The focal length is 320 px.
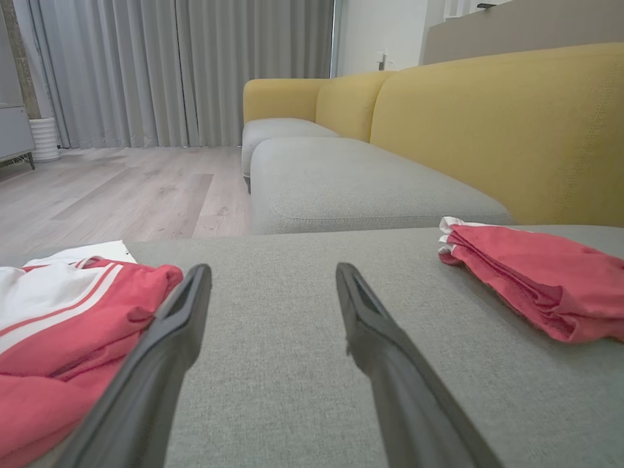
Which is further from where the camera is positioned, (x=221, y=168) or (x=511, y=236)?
(x=221, y=168)

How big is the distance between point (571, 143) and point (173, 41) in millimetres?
3499

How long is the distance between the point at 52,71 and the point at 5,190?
1869 mm

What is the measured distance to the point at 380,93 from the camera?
1.580 m

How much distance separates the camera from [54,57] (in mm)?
2849

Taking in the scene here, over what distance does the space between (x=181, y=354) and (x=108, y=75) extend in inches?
155.17

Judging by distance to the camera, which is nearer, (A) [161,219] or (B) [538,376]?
(B) [538,376]

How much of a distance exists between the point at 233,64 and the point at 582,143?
3.318 metres

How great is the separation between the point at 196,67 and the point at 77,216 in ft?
7.827

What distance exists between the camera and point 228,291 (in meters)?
0.300

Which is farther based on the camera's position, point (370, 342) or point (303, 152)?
point (303, 152)

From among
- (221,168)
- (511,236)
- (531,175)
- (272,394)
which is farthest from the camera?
(221,168)

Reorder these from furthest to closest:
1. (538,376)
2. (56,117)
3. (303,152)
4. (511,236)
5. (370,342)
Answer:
(56,117)
(303,152)
(511,236)
(538,376)
(370,342)

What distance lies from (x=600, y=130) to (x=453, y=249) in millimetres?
556

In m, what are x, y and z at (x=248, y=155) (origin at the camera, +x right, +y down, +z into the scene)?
(-0.362, -0.452, 1.813)

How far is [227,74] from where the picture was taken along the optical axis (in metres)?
3.290

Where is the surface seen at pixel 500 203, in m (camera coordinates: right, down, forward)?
(0.461, -0.075, 0.837)

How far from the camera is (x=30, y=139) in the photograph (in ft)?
7.188

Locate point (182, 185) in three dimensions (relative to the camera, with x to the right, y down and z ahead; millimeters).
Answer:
(-836, -316, 1990)

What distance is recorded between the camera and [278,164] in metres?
1.007

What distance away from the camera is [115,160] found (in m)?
2.633

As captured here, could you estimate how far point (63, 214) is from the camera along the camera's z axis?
4.767 feet

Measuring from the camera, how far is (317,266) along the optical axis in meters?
0.354
